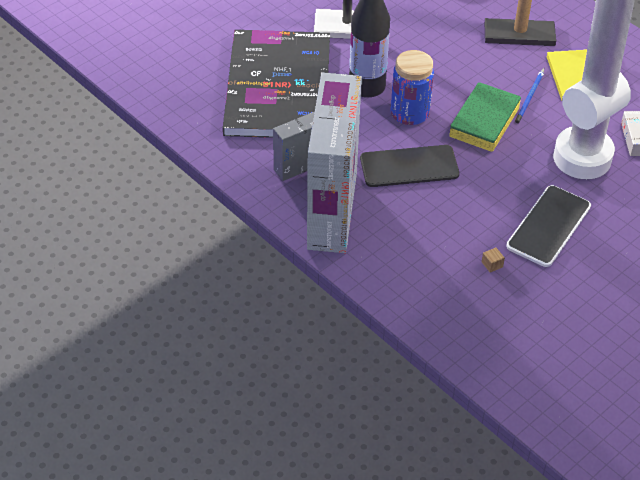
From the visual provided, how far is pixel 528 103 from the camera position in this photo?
6.901 feet

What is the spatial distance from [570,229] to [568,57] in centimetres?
37.8

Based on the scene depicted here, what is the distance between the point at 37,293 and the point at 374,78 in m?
1.027

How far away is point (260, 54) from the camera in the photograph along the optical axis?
2152 mm

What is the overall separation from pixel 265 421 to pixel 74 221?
0.673 metres

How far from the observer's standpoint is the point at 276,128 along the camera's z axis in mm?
1940

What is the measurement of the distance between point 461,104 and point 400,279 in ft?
1.241

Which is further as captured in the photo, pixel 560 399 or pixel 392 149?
pixel 392 149

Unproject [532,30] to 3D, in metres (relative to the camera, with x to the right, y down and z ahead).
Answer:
(0.355, -0.350, 2.206)

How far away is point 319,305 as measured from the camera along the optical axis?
9.038 ft

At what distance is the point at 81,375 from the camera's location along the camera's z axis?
2631mm

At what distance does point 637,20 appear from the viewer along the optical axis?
337.2 centimetres

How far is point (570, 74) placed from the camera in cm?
214.3

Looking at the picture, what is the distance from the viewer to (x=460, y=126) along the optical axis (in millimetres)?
2038

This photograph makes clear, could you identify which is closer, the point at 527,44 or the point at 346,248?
the point at 346,248

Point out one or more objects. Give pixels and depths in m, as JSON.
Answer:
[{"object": "block", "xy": [493, 260], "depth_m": 1.867}, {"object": "book", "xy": [273, 79], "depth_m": 2.114}]

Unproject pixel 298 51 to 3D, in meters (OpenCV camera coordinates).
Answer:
(-0.035, -0.308, 2.159)

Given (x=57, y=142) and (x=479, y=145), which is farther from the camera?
(x=57, y=142)
